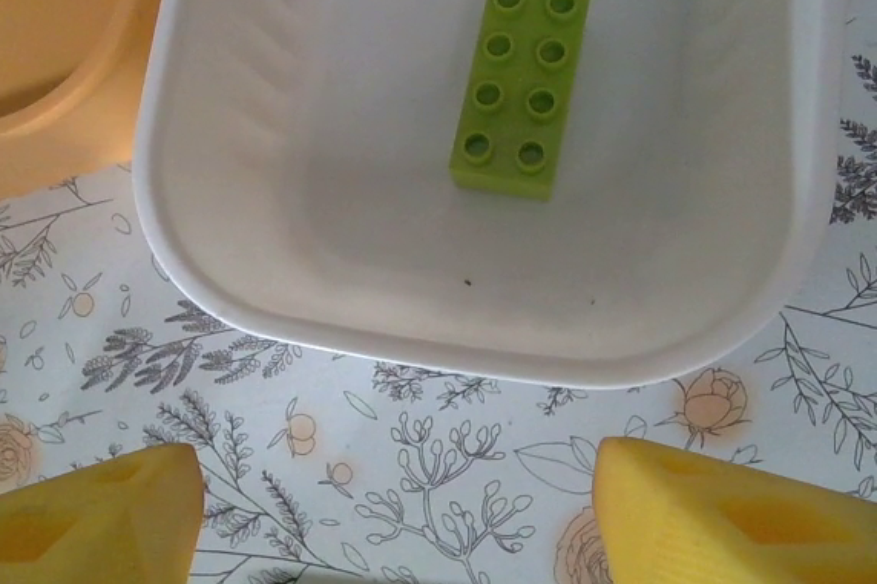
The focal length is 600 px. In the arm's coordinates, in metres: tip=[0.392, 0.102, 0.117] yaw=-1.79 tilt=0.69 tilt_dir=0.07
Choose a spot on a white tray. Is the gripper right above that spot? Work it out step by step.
White tray: at (305, 213)
Spot straight below the gripper: (468, 420)
Offset right in the picture ~ -0.054 m
Offset up in the picture ~ 0.070 m
Picture right, in the arm's axes = (cos(yaw), sin(yaw)) = (cos(-1.79), sin(-1.79)) = (-0.217, -0.976)
Picture up, in the arm's axes = (-sin(yaw), cos(yaw)) = (0.976, -0.217)
Move = offset right * picture right + offset up * picture up = -0.054 * (-0.217, -0.976) + 0.070 * (0.976, -0.217) = (0.080, 0.038) m
Target = tip + move = (0.392, 0.102) + (0.080, 0.038) = (0.472, 0.140) m
Distance to move = sqrt(0.080**2 + 0.038**2) = 0.089 m
Lined up (within 0.02 m)? 0.089 >= 0.02, so no
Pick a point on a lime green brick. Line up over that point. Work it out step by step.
Lime green brick: at (531, 37)
Spot straight below the gripper: (468, 420)
Offset right in the picture ~ 0.027 m
Offset up in the picture ~ 0.116 m
Picture right, in the arm's axes = (cos(yaw), sin(yaw)) = (cos(-1.79), sin(-1.79)) = (-0.217, -0.976)
Picture up, in the arm's axes = (-sin(yaw), cos(yaw)) = (0.976, -0.217)
Move = offset right * picture right + offset up * picture up = 0.027 * (-0.217, -0.976) + 0.116 * (0.976, -0.217) = (0.107, -0.052) m
Target = tip + move = (0.392, 0.102) + (0.107, -0.052) = (0.499, 0.050) m
Distance to move = sqrt(0.107**2 + (-0.052)**2) = 0.119 m
Lined up already (within 0.02 m)? 0.119 >= 0.02, so no
